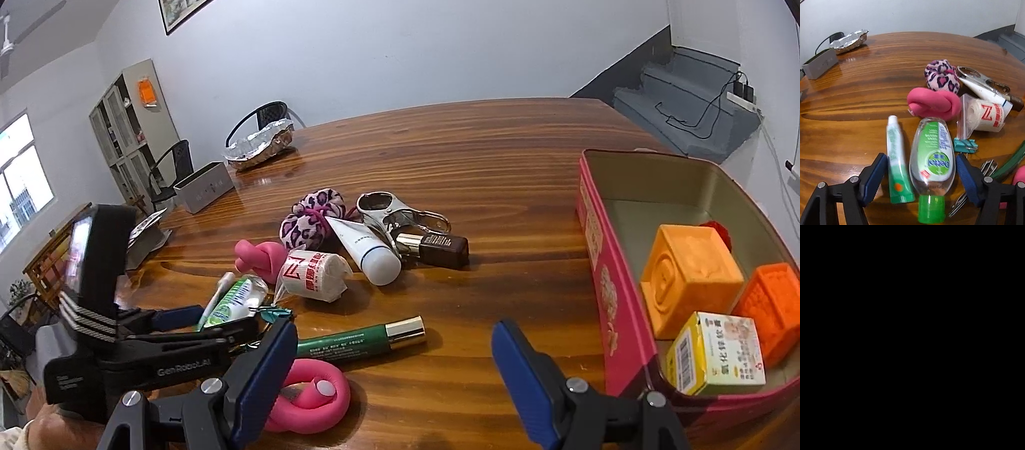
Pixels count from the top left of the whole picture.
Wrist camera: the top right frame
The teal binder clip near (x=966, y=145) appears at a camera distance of 11.9 cm.
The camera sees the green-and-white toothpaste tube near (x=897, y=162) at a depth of 10.6 cm.
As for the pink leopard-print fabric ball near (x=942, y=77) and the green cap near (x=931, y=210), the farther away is the pink leopard-print fabric ball.
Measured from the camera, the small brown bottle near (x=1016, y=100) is 15.6 cm away.
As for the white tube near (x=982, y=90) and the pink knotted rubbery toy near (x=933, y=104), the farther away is the white tube.
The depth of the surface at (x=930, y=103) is 12.3 cm.
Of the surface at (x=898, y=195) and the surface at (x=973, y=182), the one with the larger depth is the surface at (x=898, y=195).
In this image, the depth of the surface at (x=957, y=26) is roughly 134.5 cm.
